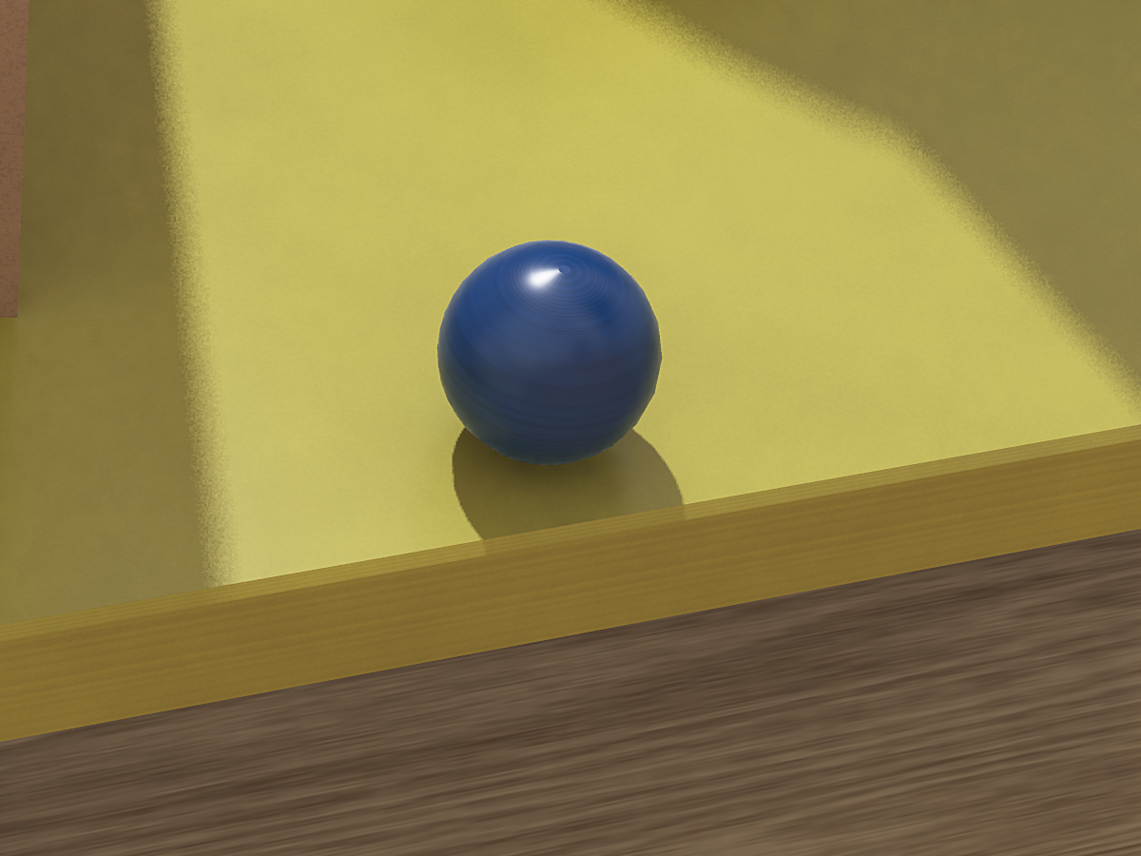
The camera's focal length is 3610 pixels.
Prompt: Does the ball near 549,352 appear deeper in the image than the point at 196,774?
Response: No.

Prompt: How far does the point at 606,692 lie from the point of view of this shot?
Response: Approx. 1865 mm.

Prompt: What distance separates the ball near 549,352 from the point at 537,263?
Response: Approx. 17 mm.

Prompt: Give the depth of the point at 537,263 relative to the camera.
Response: Approx. 627 mm.

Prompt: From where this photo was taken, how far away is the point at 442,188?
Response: Approx. 698 mm.

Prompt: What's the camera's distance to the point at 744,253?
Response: Approx. 697 mm.

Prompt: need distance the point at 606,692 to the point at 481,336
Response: Approx. 1252 mm.

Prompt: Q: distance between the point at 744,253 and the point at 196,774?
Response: Approx. 1134 mm.

